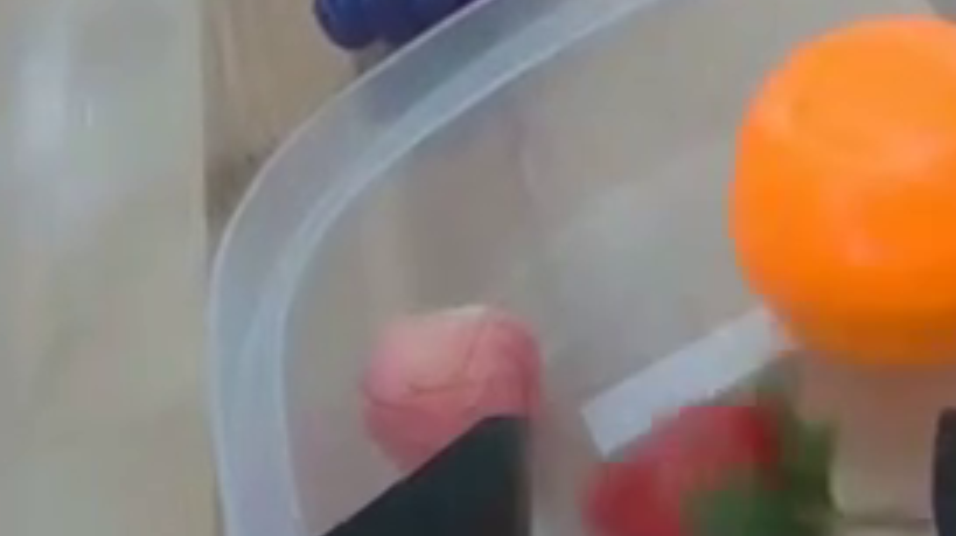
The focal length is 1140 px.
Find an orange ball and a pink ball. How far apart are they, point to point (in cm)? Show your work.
Orange ball: at (908, 162), depth ~ 16.3 cm
Pink ball: at (456, 362), depth ~ 18.8 cm
Difference across the image ~ 7.5 cm
Depth difference = 18.8 - 16.3 = 2.5 cm
Total distance = sqrt(difference across the image**2 + depth difference**2) = sqrt(7.5**2 + 2.5**2) = 7.9 cm
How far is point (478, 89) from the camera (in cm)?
26.9
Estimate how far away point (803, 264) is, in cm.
17.3
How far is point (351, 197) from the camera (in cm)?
26.0
